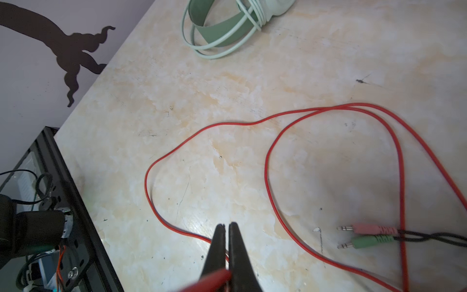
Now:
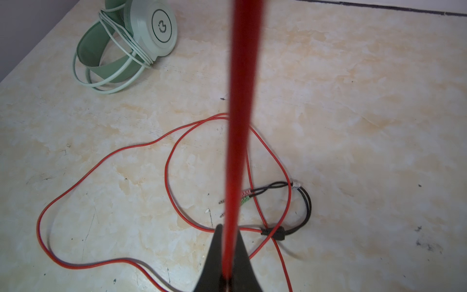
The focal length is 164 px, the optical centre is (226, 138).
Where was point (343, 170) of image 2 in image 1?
out of view
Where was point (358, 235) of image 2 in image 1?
out of view
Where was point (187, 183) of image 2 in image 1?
[291, 184]
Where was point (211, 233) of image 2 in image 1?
[319, 261]
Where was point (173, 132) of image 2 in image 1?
[279, 115]
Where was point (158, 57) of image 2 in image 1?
[273, 16]
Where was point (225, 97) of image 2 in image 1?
[364, 79]
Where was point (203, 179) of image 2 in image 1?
[315, 186]
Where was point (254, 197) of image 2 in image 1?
[401, 242]
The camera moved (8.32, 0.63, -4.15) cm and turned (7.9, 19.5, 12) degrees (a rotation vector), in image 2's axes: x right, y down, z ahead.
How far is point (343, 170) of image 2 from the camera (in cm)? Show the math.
Same point in image 1: out of view, so can't triangulate
Estimated depth ≈ 23.4 cm
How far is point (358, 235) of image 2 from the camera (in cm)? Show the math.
Same point in image 1: out of view, so can't triangulate
Estimated depth ≈ 20.4 cm
